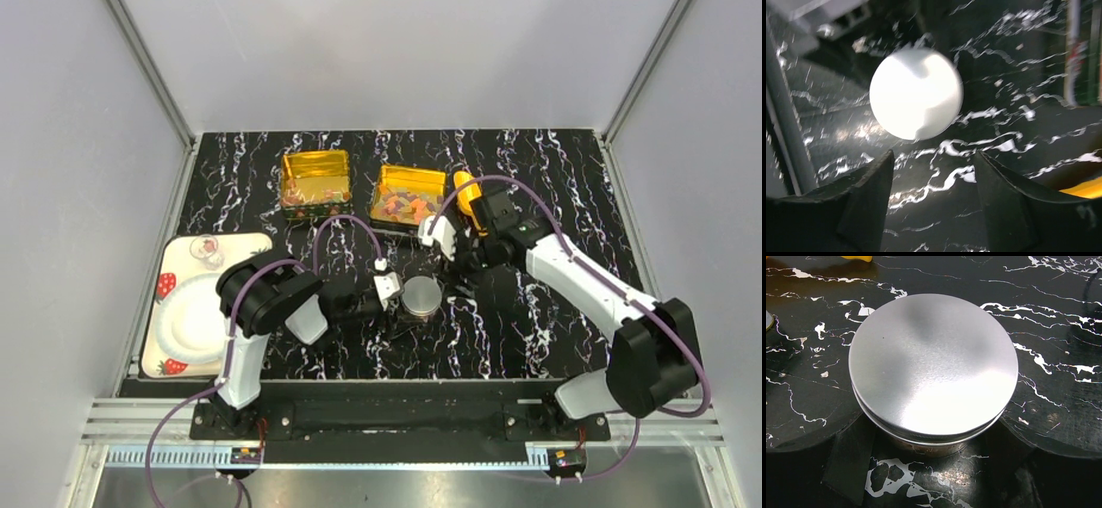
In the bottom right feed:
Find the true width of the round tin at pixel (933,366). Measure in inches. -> 3.3 inches
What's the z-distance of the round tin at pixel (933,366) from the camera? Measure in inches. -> 3.7 inches
